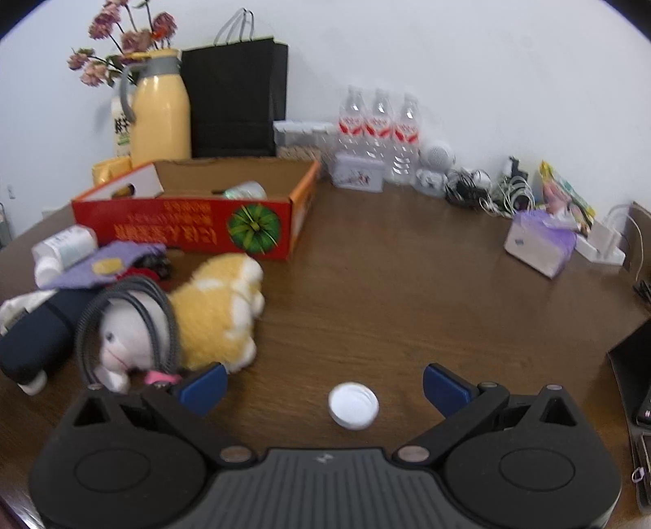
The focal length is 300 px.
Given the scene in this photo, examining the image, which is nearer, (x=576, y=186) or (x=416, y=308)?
(x=416, y=308)

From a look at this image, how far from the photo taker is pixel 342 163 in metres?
0.58

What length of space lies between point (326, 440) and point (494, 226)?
21.19 inches

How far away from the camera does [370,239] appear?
0.40 m

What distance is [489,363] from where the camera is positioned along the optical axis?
0.23m

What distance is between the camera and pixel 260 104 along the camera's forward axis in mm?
544

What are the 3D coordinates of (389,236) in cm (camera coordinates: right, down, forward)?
(9.1, -8.2, 42.0)

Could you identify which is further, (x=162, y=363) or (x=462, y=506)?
(x=162, y=363)

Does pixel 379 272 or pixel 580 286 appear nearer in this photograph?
pixel 379 272

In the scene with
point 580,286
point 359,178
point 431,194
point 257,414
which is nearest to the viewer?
point 257,414

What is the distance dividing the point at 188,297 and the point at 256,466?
154mm

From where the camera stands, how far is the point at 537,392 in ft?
0.66

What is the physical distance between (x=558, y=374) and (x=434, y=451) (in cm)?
25.7

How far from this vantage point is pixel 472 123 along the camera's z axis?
589 mm

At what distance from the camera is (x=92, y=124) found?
0.69m

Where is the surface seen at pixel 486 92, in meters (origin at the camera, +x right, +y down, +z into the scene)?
(0.388, -0.485, 0.533)

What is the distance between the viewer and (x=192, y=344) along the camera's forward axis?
0.17 m

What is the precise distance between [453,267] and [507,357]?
0.16 metres

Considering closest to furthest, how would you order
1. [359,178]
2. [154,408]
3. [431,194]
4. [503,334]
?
1. [154,408]
2. [503,334]
3. [359,178]
4. [431,194]

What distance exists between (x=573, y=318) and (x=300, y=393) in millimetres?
351

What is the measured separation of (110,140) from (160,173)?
535 millimetres

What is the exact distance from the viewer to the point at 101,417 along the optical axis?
0.07 metres

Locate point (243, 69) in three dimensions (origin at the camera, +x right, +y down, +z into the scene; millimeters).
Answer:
(-178, -482, 503)
